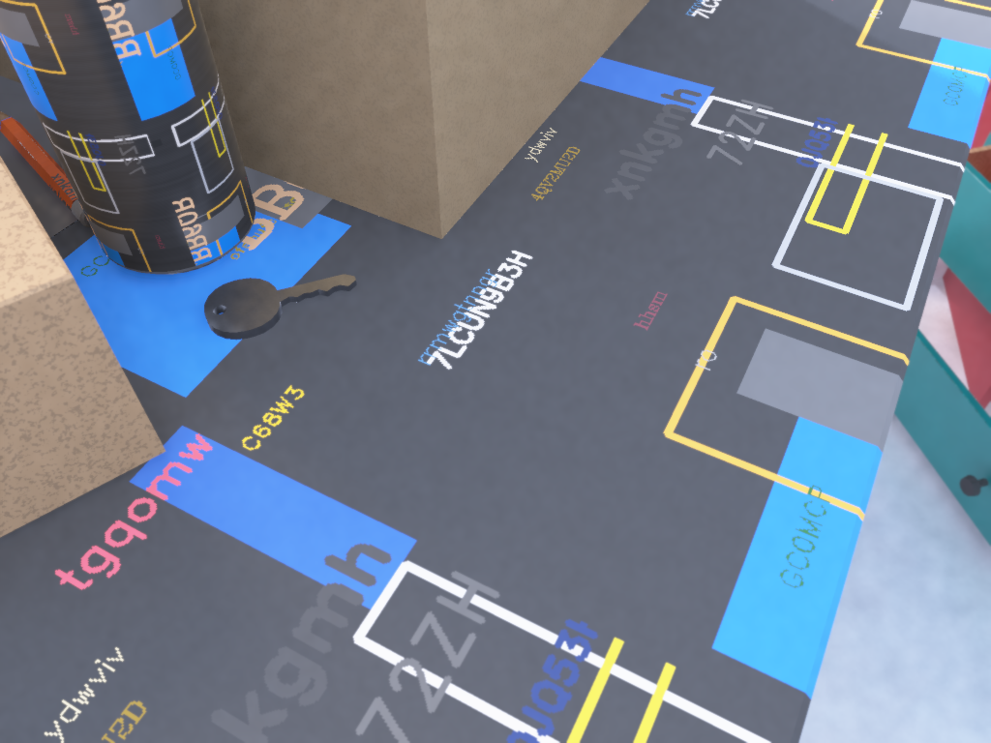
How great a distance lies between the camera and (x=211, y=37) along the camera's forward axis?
0.280 meters

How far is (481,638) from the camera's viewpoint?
203 mm

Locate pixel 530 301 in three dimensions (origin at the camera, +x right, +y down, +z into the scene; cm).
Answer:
(1.1, -2.3, 27.5)

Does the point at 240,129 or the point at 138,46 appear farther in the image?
the point at 240,129

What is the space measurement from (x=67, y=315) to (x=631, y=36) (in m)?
0.283

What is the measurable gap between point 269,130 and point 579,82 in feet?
0.438

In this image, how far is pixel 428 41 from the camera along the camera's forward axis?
237 millimetres

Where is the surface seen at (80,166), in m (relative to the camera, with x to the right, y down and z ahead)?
(-0.121, -0.060, 0.247)

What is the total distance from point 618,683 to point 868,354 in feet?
0.432

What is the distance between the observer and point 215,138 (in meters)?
0.258

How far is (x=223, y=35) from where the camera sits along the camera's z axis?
0.906 ft

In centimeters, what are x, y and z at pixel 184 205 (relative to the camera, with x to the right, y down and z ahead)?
(-9.6, -5.1, 26.1)

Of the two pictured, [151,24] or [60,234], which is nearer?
[151,24]

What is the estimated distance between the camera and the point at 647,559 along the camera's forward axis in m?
0.216

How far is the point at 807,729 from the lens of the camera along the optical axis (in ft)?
3.206

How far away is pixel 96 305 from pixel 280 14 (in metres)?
0.109

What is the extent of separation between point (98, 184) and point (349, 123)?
0.079 metres

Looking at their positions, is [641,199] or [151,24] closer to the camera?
[151,24]

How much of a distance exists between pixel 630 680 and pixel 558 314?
0.117m

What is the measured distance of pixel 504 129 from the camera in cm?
30.6

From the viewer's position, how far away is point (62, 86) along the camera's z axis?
0.739ft
